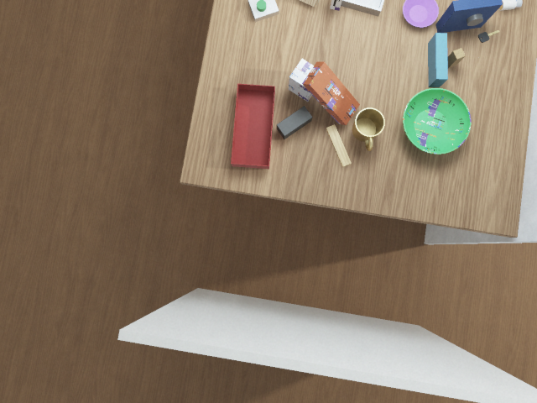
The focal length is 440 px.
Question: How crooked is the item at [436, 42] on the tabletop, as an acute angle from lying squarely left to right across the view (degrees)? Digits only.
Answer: 88

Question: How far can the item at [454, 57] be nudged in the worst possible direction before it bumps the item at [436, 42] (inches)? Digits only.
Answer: 0.5

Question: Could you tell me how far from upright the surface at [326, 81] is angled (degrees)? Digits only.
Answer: 49

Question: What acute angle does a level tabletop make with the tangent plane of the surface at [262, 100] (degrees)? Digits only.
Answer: 0

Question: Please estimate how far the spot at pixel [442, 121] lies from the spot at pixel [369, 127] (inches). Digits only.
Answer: 7.5

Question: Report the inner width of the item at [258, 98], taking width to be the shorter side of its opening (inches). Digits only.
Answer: 3.7

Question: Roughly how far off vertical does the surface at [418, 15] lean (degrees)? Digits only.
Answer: 90

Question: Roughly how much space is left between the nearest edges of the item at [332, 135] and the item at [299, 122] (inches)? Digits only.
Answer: 1.7

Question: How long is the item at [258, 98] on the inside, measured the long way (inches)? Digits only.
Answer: 8.1

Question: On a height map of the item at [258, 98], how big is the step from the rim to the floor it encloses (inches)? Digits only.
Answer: 1.4

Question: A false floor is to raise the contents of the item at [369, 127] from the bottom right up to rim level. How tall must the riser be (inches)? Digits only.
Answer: 2.5

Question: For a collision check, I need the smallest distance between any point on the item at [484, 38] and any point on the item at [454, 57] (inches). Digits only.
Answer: 3.5

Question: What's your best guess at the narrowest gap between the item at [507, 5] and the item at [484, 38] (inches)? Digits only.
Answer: 2.0

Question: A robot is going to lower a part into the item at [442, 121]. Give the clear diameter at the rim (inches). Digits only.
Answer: 6.4

